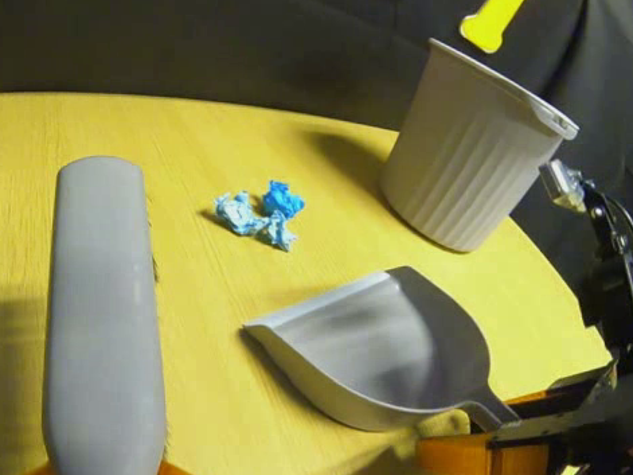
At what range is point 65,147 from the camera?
1.379 feet

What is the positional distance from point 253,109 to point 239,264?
0.42 m

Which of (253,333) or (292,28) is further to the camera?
(292,28)

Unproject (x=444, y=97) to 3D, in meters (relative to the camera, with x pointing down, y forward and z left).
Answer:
(-0.195, 0.518, -0.183)

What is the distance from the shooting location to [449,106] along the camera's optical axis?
0.51 meters

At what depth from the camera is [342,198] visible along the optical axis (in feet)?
1.89

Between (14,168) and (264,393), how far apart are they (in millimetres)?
351

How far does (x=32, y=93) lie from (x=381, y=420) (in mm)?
622

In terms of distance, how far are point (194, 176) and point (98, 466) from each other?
1.385ft

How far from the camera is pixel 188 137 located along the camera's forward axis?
1.778 ft

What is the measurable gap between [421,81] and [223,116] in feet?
1.03

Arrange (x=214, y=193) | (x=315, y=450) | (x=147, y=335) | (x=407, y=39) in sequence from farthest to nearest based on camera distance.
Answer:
(x=407, y=39) → (x=214, y=193) → (x=315, y=450) → (x=147, y=335)

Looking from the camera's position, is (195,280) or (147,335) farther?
(195,280)

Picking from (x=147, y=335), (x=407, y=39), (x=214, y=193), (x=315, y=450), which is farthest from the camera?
(x=407, y=39)

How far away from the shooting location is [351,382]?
33.6cm

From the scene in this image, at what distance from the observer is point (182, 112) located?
0.60 meters

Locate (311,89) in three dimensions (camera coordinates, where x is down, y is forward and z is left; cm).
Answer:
(-28.2, 71.3, -1.2)

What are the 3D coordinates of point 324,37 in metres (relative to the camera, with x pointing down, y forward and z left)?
(-0.351, 0.628, -0.048)

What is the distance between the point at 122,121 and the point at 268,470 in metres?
0.49

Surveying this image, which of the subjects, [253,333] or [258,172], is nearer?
[253,333]

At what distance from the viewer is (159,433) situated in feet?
0.33

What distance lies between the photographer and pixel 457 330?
40.9 cm

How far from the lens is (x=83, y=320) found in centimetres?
10.6
